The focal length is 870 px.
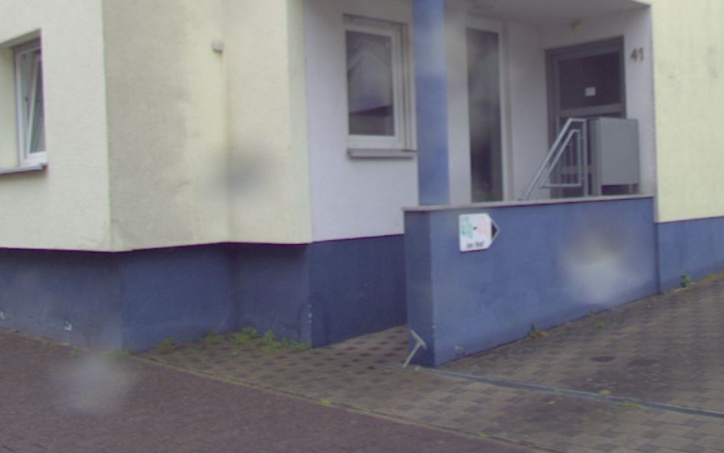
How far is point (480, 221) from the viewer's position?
6.93 meters

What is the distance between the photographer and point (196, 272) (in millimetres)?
8215

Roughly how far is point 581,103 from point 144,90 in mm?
5299

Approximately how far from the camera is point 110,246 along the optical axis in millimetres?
7551

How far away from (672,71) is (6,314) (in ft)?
24.6

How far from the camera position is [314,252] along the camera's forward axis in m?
7.65

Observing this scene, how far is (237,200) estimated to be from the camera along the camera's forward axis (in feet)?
26.7

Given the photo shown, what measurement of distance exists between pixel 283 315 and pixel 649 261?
3.81 meters

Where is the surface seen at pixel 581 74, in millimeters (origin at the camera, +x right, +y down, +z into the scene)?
(2596, -1745, 9945)

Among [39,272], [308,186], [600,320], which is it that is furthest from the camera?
[39,272]

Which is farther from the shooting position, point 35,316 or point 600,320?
point 35,316

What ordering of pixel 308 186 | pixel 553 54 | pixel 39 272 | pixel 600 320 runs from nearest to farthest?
pixel 308 186, pixel 600 320, pixel 39 272, pixel 553 54

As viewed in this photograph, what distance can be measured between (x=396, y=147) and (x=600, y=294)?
241 centimetres

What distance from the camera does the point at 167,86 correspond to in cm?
784

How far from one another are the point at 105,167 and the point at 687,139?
6010 millimetres

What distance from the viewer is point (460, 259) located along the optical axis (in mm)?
6730

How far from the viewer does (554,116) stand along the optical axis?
998cm

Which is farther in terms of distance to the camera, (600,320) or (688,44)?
(688,44)

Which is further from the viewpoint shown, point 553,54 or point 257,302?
point 553,54

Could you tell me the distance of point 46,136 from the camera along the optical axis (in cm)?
956

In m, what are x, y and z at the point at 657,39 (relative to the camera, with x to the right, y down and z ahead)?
(3.13, -1.92, 8.82)

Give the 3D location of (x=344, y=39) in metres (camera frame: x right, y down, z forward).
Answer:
(-0.15, -1.66, 7.91)

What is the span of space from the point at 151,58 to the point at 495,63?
390cm
